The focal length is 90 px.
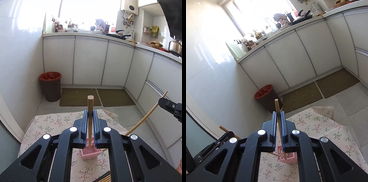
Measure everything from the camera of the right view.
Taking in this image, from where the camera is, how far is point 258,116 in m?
1.040

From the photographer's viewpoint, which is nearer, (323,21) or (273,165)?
(273,165)

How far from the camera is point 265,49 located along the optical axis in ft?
3.209

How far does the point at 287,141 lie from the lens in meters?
0.070

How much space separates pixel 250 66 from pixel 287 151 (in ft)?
3.809

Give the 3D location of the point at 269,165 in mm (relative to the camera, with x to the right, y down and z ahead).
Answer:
(-43, 393, 364)

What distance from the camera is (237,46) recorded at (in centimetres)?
115.5

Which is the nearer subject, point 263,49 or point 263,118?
point 263,49

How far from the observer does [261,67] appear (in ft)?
3.618

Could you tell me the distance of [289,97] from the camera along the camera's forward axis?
1211 millimetres

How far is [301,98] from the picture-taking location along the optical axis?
1.070 metres

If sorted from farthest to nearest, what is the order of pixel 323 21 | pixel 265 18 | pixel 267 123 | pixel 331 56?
pixel 265 18 > pixel 331 56 > pixel 323 21 > pixel 267 123

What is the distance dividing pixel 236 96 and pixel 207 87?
0.330 metres

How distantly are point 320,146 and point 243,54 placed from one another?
4.596 feet

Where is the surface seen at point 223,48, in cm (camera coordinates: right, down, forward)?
(-65.1, -51.3, 87.5)

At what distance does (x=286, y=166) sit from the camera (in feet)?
1.062

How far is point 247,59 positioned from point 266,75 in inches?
12.80

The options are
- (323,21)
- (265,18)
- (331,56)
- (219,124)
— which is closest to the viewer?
(219,124)

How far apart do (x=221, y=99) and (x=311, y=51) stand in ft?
3.449

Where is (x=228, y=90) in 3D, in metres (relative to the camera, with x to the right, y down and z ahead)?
(-0.466, -0.005, 0.785)

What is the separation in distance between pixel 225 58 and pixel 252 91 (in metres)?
0.543

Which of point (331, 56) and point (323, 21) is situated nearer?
point (323, 21)

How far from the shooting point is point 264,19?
1.251m
